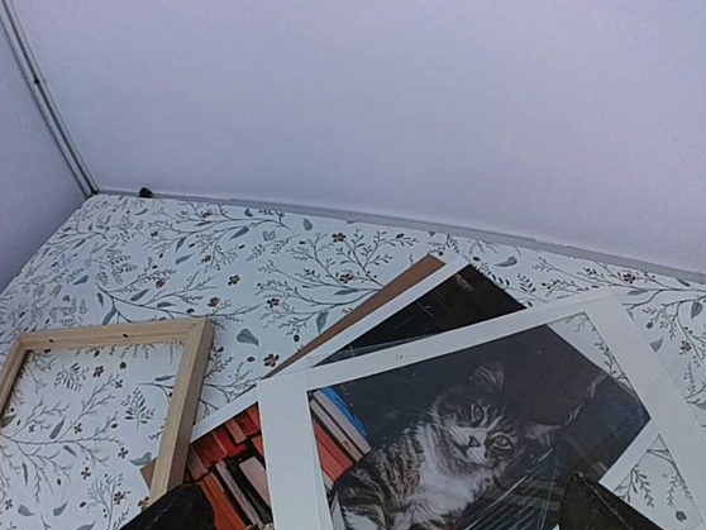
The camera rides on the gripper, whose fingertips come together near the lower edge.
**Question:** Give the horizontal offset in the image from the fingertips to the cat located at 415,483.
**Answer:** Right: 32 millimeters.

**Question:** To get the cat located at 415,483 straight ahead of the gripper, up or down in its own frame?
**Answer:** Down.

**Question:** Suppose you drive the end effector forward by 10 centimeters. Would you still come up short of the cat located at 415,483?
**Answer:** Yes.

